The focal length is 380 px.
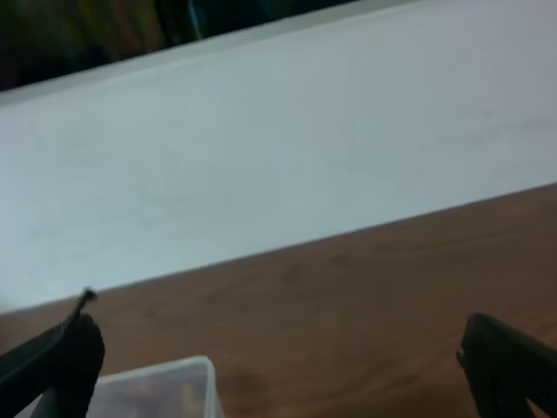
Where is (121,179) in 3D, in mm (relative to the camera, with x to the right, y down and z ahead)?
(-265, -50, 635)

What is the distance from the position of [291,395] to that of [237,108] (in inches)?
16.44

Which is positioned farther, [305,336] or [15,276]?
[15,276]

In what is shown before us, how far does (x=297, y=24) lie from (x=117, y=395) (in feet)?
1.80

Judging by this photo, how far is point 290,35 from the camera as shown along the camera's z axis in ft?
1.84

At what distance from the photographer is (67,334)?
8.2 cm

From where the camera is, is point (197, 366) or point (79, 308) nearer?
point (197, 366)

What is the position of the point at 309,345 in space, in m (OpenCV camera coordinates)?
(0.039, 0.173, 0.477)

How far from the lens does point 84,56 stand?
70.7cm

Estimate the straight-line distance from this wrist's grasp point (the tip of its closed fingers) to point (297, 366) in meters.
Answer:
0.39

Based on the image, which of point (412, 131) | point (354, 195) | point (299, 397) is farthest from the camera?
point (354, 195)

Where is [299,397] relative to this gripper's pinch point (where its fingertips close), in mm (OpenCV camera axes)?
(24, 173, 318)

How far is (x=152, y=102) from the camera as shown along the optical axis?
0.59m

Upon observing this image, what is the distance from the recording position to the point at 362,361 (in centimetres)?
43.7

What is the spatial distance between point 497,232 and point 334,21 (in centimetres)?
41.8

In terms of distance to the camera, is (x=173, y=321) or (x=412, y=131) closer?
(x=173, y=321)

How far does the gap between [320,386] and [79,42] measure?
716 millimetres

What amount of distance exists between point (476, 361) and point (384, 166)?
594 millimetres

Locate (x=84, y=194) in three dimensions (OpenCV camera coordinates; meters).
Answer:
(-0.332, -0.025, 0.641)

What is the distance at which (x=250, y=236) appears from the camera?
694 millimetres

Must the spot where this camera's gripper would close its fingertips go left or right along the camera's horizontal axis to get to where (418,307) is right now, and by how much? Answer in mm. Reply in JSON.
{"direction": "right", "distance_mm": 184}

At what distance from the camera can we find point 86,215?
0.66 m

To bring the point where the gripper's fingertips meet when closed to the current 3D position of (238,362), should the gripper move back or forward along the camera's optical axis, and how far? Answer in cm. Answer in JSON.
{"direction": "forward", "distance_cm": 38.2}

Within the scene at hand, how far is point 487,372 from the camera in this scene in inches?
3.29

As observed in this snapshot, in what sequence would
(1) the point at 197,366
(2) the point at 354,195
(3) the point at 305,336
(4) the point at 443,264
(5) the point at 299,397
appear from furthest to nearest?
1. (2) the point at 354,195
2. (4) the point at 443,264
3. (3) the point at 305,336
4. (5) the point at 299,397
5. (1) the point at 197,366

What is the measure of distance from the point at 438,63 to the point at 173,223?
516mm

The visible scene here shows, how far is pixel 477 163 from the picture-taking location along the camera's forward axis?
66.6cm
